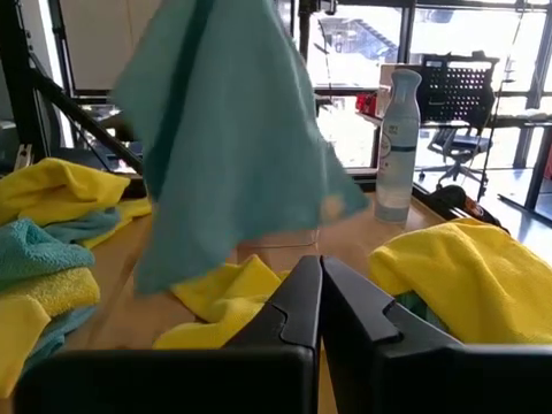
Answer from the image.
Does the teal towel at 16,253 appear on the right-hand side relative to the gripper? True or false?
false
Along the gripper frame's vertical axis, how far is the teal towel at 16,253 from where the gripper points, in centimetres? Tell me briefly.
It's 9.7 cm down in the gripper's frame.
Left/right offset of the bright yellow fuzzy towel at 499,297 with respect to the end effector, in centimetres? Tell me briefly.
16.1 cm right or so.
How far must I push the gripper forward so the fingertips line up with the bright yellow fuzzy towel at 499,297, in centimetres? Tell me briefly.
I'd say 16.0 cm.
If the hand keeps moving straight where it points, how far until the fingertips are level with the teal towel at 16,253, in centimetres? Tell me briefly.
Around 19.5 cm forward.
